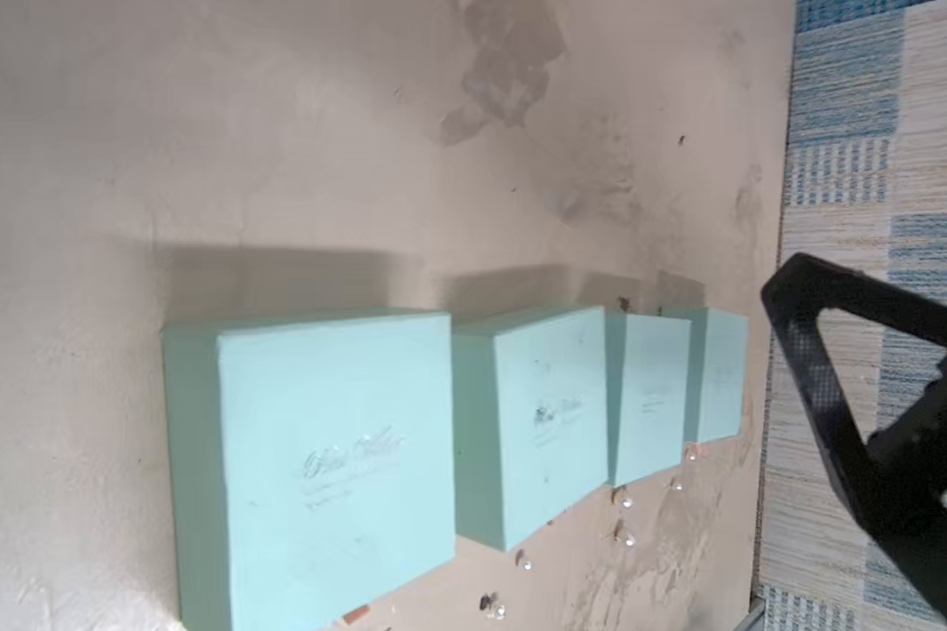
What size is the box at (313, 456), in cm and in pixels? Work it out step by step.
True span ≈ 9.1 cm
Endpoints: (305, 320), (325, 625)
Span in the image = √((325 - 305)² + (625 - 320)²) = 306 px
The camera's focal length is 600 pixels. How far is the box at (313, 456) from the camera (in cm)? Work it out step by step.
Depth = focal length · true span / span in the image = 600 · 9.1 / 306 = 17.8 cm
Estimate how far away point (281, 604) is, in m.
0.176
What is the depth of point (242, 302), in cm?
19.8
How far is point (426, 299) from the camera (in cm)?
26.0
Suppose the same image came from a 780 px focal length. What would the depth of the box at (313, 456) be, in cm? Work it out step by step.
Depth = focal length · true span / span in the image = 780 · 9.1 / 306 = 23.2 cm
